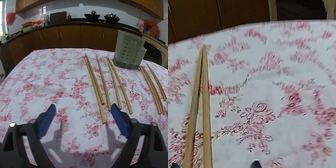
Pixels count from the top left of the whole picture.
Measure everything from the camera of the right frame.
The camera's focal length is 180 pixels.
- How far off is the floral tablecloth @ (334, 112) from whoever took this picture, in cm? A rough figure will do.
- 21 centimeters.
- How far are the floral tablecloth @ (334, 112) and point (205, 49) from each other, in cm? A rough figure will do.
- My estimate is 25 centimeters.
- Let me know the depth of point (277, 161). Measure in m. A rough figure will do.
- That's 0.16 meters.
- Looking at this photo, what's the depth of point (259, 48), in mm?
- The depth is 330 millimeters.
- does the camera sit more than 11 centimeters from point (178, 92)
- Yes
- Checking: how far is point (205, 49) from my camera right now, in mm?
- It's 338 millimeters away.
